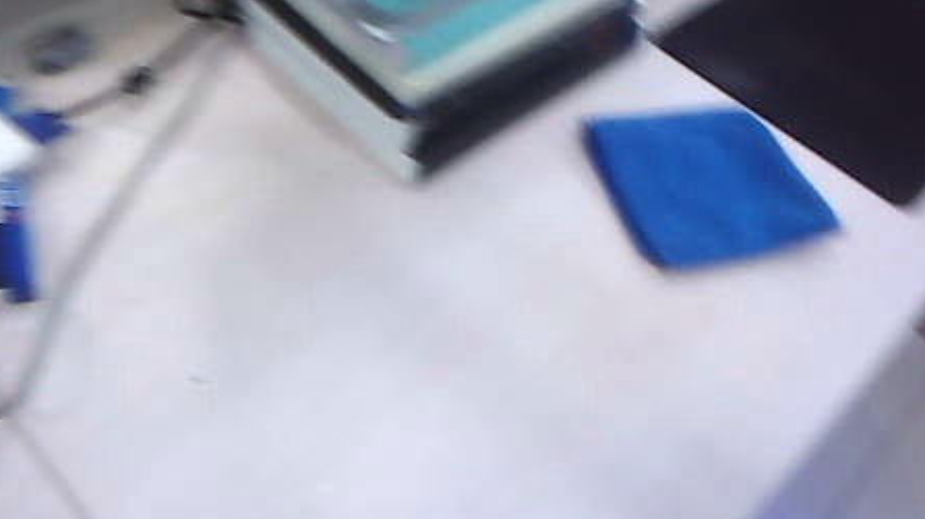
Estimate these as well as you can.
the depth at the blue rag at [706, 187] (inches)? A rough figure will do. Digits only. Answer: 30
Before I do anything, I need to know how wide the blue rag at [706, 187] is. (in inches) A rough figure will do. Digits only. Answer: 6
